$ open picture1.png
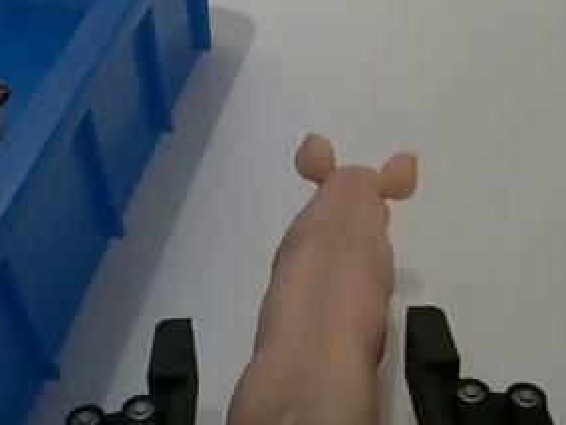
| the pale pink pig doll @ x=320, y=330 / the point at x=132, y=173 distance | 105 millimeters |
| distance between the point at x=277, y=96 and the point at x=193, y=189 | 54 millimeters |
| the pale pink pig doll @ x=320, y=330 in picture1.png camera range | 158 millimeters |
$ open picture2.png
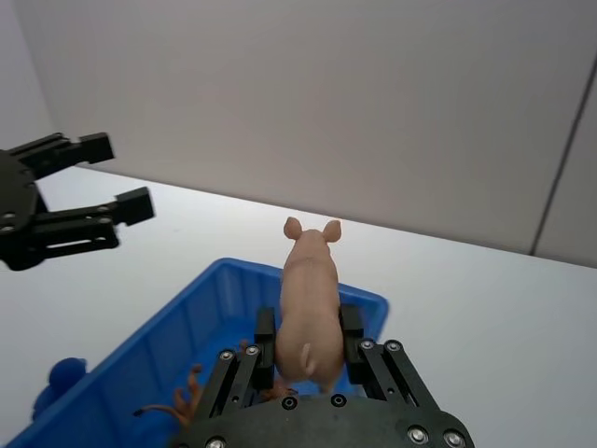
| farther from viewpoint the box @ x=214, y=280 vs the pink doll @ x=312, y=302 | the box |
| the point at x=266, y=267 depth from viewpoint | 362 millimeters |
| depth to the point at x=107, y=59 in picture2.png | 655 millimeters |
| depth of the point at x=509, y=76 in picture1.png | 292 millimeters |
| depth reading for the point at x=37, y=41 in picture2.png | 706 millimeters |
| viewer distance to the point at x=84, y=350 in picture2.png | 378 millimeters |
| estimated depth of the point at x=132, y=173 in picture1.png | 240 millimeters |
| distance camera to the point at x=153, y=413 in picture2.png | 300 millimeters |
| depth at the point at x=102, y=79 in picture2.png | 683 millimeters |
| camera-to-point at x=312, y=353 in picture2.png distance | 144 millimeters |
